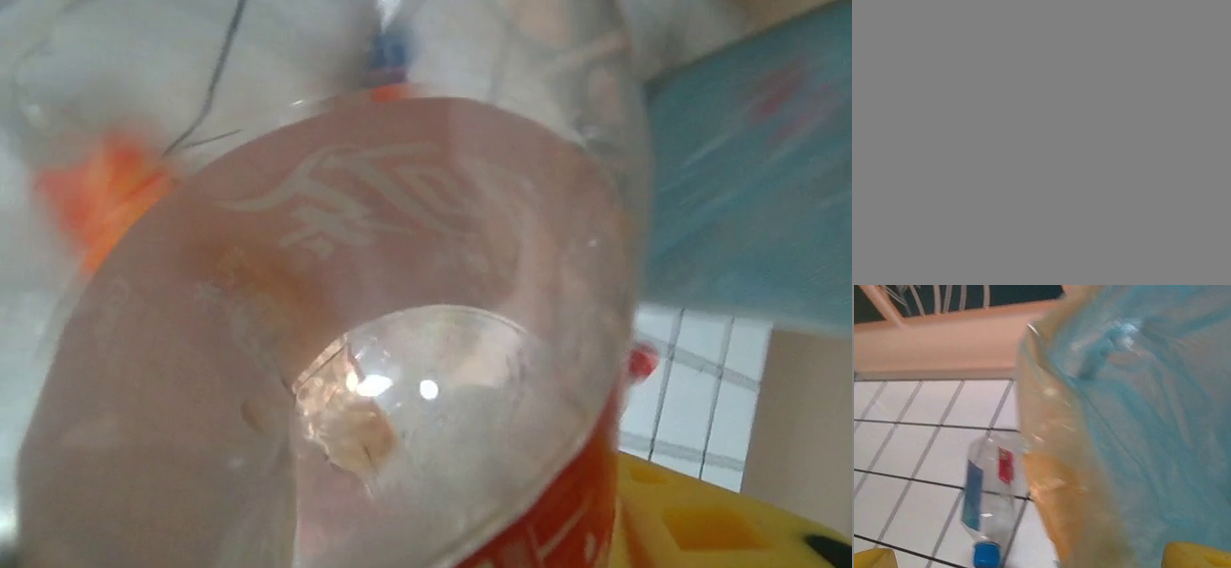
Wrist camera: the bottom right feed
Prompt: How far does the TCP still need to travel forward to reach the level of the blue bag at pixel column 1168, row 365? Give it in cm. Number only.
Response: 11.9

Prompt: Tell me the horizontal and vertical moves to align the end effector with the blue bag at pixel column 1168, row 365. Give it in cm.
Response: 7.2 right, then 1.0 up

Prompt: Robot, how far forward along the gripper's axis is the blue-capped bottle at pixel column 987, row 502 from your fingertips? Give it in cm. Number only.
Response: 30.2

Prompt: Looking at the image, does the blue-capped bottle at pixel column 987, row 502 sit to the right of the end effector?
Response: Nope.

